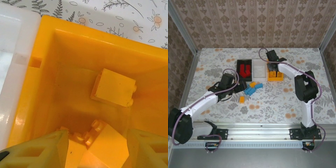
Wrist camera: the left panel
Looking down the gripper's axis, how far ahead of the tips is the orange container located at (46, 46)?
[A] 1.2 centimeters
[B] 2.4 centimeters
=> B
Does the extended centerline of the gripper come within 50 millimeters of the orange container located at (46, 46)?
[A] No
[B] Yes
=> A
